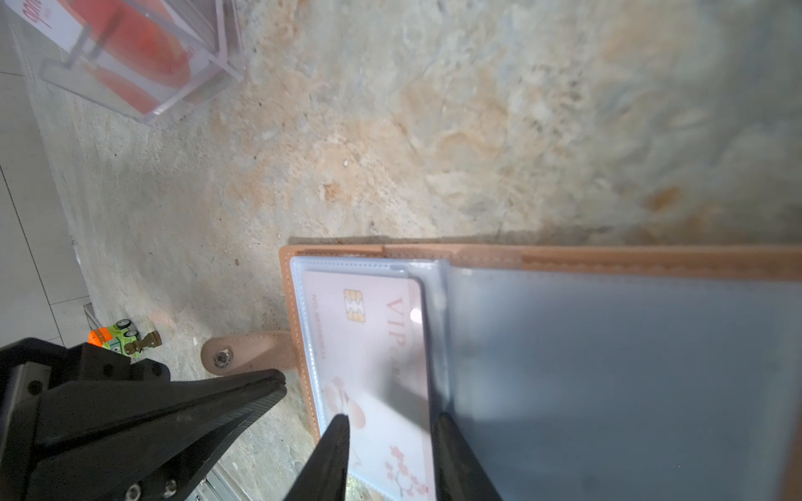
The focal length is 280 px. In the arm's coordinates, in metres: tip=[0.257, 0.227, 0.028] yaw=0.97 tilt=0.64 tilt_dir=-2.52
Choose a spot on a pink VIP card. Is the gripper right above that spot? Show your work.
Pink VIP card: pixel (363, 329)
Spot straight below the gripper: (406, 408)
Error right in the image: about -0.020 m
Error up in the image: about 0.024 m
Image right, in the arm's axes = (cos(yaw), sin(yaw)) = (cos(0.97), sin(0.97)) = (0.565, 0.825)
Image up, in the arm's axes = (-sin(yaw), cos(yaw)) = (-0.825, 0.565)
Move = error right * image right + error up * image up = -0.020 * (0.565, 0.825) + 0.024 * (-0.825, 0.565) = (-0.031, -0.003) m
Target = tip + move = (0.257, 0.227) + (-0.031, -0.003) = (0.226, 0.224) m
Length of the move = sqrt((-0.031)^2 + (-0.003)^2) = 0.031 m
Lined up (within 0.02 m)? 0.031 >= 0.02, so no
